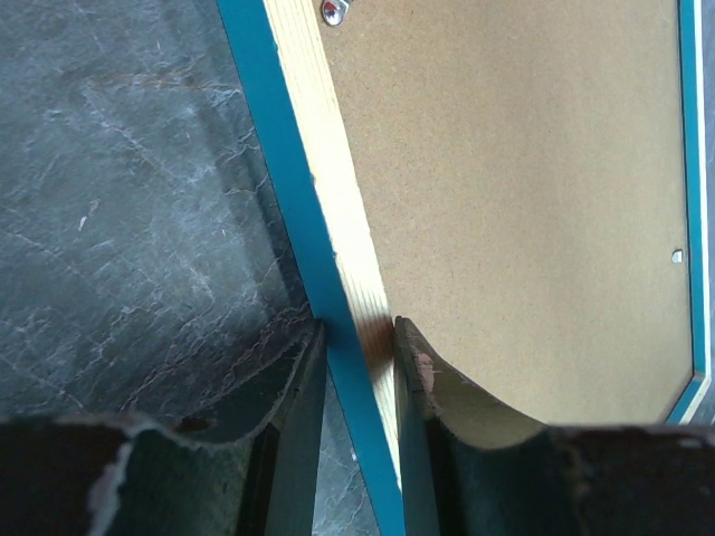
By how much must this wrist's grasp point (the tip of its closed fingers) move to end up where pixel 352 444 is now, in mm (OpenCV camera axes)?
(-2, 42, 17)

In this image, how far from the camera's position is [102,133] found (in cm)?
11.0

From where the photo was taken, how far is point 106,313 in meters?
0.11

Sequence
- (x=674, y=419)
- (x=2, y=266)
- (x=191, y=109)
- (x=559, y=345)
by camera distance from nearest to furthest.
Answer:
(x=2, y=266) → (x=191, y=109) → (x=559, y=345) → (x=674, y=419)

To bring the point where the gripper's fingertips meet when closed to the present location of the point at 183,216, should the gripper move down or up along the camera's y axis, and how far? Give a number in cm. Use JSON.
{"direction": "up", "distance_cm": 3.2}

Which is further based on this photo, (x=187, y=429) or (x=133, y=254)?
(x=133, y=254)

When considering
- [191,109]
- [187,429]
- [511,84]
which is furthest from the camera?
[511,84]

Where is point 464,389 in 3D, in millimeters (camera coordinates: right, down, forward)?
(20, 23, 90)

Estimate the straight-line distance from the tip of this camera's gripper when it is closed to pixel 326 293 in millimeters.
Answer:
17

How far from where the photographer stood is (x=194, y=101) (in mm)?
123

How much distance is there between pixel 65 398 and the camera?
10.9 centimetres

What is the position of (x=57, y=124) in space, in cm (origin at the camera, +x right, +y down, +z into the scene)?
(-6.5, -3.1, 10.4)

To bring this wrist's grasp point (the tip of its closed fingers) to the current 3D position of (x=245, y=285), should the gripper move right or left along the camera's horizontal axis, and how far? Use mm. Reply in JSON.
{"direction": "left", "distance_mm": 31}

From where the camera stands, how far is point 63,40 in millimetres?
103

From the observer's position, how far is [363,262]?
0.14 meters

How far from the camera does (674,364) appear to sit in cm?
36.8

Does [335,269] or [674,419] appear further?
[674,419]

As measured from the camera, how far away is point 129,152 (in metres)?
0.11

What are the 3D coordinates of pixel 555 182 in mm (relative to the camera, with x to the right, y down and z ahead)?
(93, -40, 224)

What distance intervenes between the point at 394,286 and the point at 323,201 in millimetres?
44

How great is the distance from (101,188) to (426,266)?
10.3 centimetres

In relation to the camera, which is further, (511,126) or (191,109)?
(511,126)

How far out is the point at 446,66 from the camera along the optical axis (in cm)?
16.9

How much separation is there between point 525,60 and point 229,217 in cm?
14.5

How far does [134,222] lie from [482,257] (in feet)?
0.42

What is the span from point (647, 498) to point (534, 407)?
0.708ft

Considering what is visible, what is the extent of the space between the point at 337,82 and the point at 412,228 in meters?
0.05
